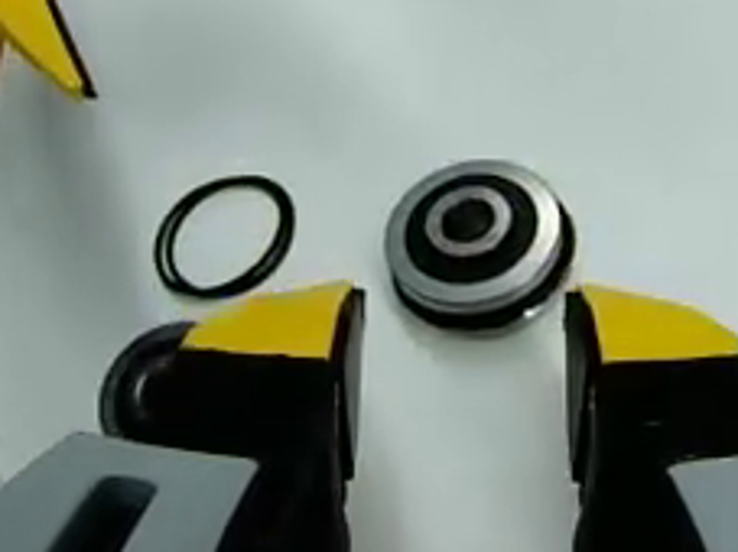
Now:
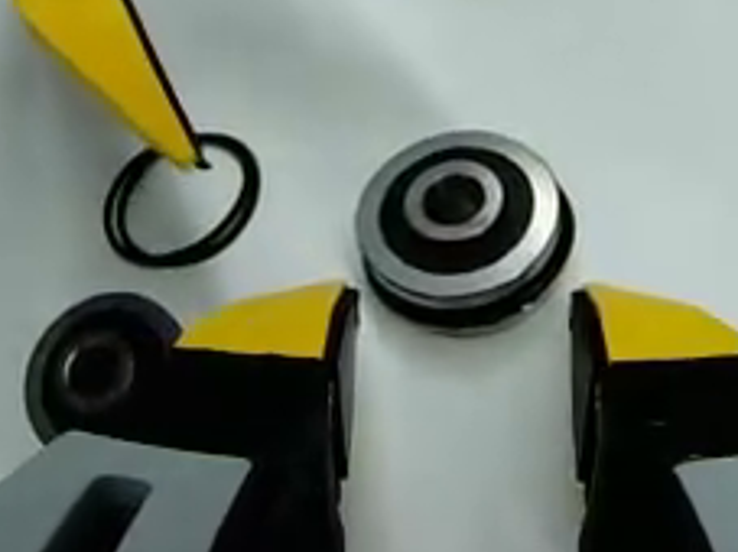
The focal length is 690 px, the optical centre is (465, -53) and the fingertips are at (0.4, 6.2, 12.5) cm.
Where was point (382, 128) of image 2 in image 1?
[398, 159]
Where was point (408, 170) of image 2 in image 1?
[427, 196]
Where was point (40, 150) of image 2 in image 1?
[87, 196]
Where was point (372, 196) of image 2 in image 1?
[397, 221]
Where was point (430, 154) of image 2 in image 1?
[447, 181]
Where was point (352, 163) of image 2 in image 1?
[377, 196]
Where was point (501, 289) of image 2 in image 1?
[510, 295]
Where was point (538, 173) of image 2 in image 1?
[541, 193]
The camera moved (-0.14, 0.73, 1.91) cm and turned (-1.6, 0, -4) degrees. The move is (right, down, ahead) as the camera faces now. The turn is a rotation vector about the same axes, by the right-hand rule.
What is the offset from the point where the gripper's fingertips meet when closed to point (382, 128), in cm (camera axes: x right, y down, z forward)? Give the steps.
In image 1: (398, 159)
Lens distortion: small
Corrected for the turn = (398, 159) rotated by (1.6, 0, 4) degrees = (385, 133)
Disparity in y = 133 - 128 = 5 px, too small to triangulate
Depth ~ 17.5 cm
Right of the camera = (x - centre x) * depth / focal length = (382 - 465) * 17.5 / 690 = -2.1 cm
Down from the camera = (y - centre y) * depth / focal length = (128 - (-53)) * 17.5 / 690 = 4.6 cm
From the fingertips = (right, down, depth) - fingertips = (-2.1, 4.6, 17.5) - (0.4, 6.2, 12.5) = (-2.5, -1.6, 5.0) cm
Between the fingers? no
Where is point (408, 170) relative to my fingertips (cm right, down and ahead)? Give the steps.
In image 1: (427, 196)
Lens distortion: small
Corrected for the turn = (427, 196) rotated by (1.6, 0, 4) degrees = (411, 171)
Disparity in x = 411 - 408 = 3 px, too small to triangulate
Depth ~ 13.8 cm
Right of the camera ~ -1.2 cm
Down from the camera ~ 4.6 cm
From the fingertips = (right, down, depth) - fingertips = (-1.2, 4.6, 13.8) - (0.4, 6.2, 12.5) = (-1.6, -1.6, 1.3) cm
Between the fingers? maybe
